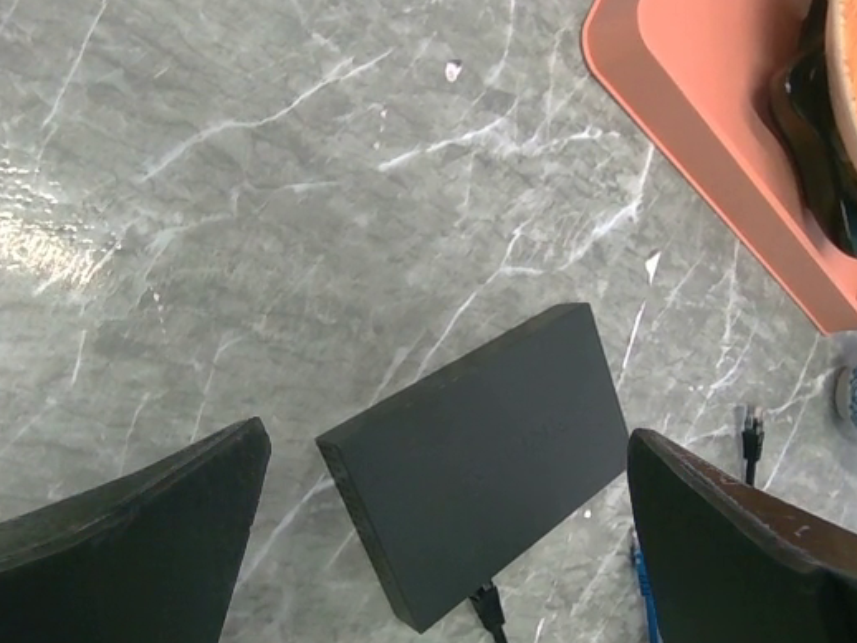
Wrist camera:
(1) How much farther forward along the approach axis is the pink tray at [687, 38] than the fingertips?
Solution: Approximately 336 mm.
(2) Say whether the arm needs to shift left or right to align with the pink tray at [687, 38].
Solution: Right.
